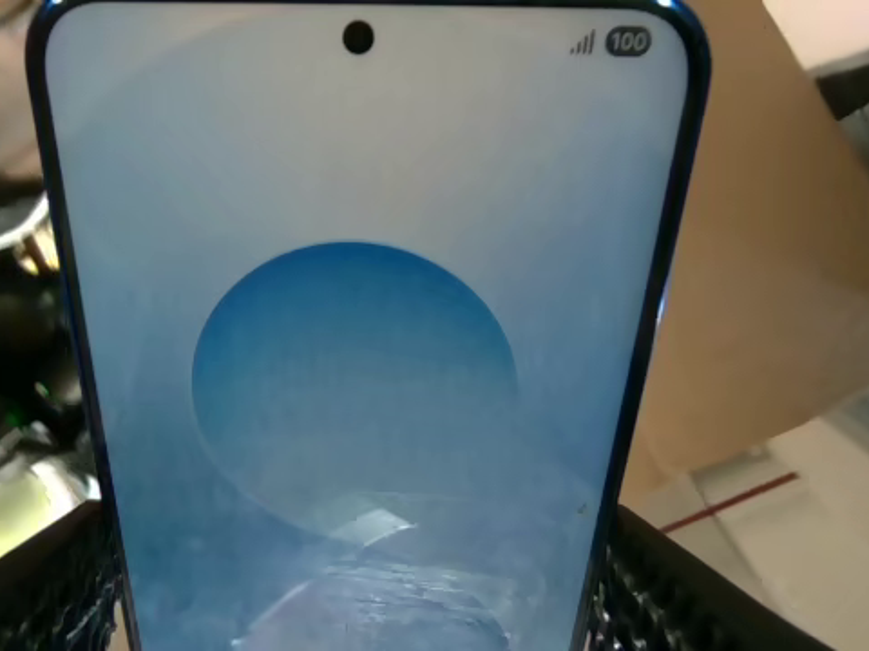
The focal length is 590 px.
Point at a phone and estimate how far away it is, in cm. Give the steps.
Location: (366, 183)
Endpoints: (75, 325), (654, 325)
Size in the image = 654 − 75 = 579 px
Physical size ≈ 7.6 cm
Depth = focal length × physical size / size in the image = 590 × 7.6 / 579 = 7.7 cm
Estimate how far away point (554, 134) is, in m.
0.068
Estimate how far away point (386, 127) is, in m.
0.068
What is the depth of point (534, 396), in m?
0.080
